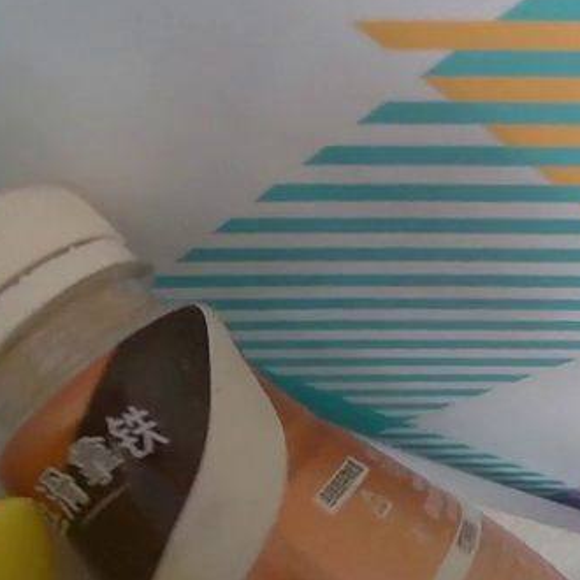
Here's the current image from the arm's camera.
the white cap located at 4,282 camera depth	4 inches.
the white cap located at 4,282 in-plane TCP correction	Left by 2 inches and up by 1 inch.
